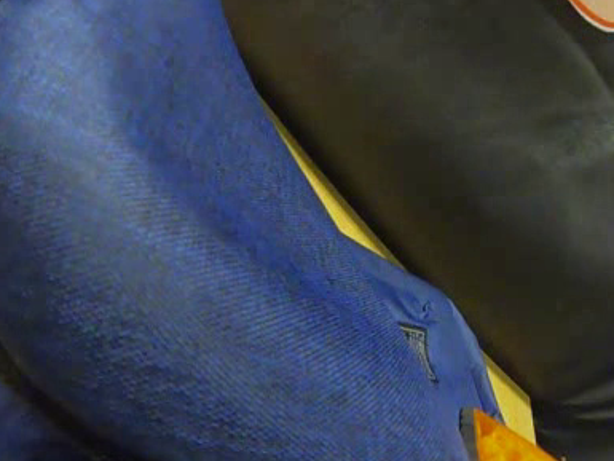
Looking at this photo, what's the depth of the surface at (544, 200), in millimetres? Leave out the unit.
487
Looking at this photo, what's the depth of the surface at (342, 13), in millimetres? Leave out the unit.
475
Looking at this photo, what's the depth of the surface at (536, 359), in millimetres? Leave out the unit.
581
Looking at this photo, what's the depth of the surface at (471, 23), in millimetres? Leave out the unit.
433
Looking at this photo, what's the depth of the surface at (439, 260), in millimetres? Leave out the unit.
558
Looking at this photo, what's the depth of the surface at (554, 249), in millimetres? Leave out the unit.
506
